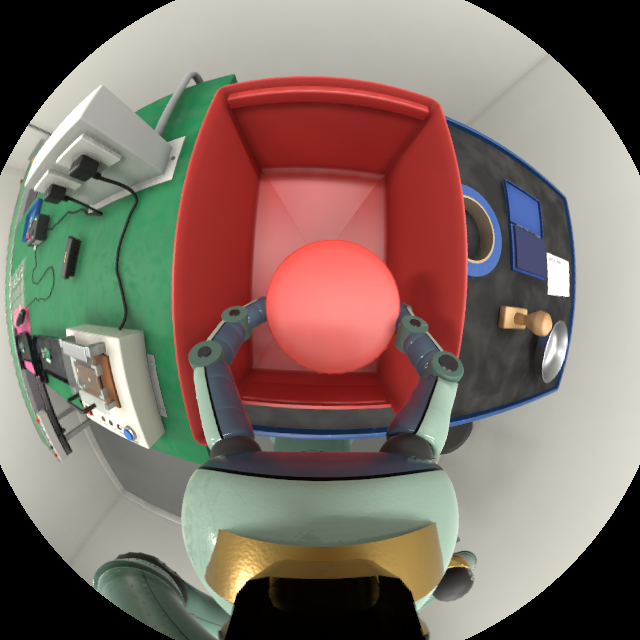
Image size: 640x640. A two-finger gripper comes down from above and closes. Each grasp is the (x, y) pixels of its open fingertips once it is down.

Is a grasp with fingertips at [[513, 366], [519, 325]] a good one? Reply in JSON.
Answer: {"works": false, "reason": "misses"}

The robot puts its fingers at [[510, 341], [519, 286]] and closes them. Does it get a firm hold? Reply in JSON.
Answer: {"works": false, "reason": "misses"}

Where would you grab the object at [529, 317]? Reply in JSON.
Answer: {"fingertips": [[529, 341], [534, 301]]}

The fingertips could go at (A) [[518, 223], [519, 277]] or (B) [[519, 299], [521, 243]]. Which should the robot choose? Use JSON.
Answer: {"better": "A", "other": "finger_hits_object"}

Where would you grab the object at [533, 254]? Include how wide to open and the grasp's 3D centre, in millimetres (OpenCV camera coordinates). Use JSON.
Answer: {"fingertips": [[525, 225], [531, 281]], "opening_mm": 90, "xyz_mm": [333, -106, 206]}

